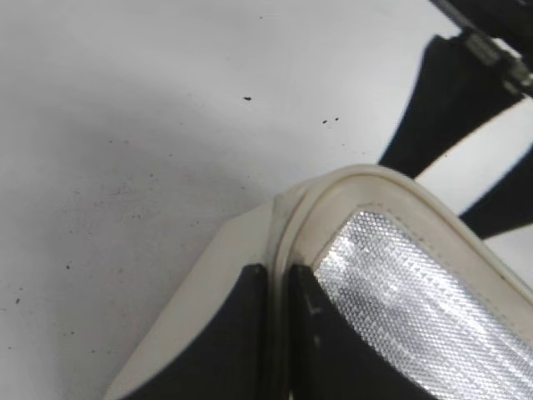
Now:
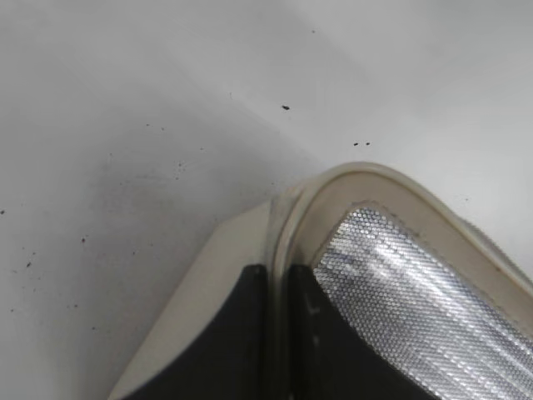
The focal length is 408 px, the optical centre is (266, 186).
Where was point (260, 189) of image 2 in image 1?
[237, 185]
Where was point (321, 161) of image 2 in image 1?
[293, 145]
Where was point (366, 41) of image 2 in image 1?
[316, 16]
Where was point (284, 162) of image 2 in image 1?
[257, 154]
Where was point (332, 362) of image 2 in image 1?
on the gripper
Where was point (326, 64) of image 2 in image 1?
[279, 47]
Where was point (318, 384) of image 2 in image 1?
on the gripper
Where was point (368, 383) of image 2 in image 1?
on the gripper
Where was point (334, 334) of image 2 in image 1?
on the gripper
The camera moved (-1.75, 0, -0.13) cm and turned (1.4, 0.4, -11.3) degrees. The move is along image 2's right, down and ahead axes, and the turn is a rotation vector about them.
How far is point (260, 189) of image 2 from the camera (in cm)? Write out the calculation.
Same point in image 1: (237, 185)
Lens distortion: small
With the camera's turn undone = (237, 185) rotated by (-1.4, -0.4, 11.3) degrees = (234, 189)
Parallax in x = 234 - 260 = -26 px
Pixels from centre = 234 - 266 = -32 px
Depth = (focal length * move right - pixels from centre * move ahead) / parallax = (408 * (-1.75) - (-32) * (-0.13)) / (-26) = (-714 - 4.16) / (-26) = -718.16 / (-26) = 27.6 cm
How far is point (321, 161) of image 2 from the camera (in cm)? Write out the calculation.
Same point in image 1: (293, 145)
Lens distortion: small
With the camera's turn undone = (293, 145) rotated by (-1.4, -0.4, 11.3) degrees = (297, 161)
Parallax in x = 297 - 321 = -24 px
Pixels from centre = 297 - 266 = 31 px
Depth = (focal length * move right - pixels from centre * move ahead) / parallax = (408 * (-1.75) - 31 * (-0.13)) / (-24) = (-714 - (-4.03)) / (-24) = -709.97 / (-24) = 29.6 cm
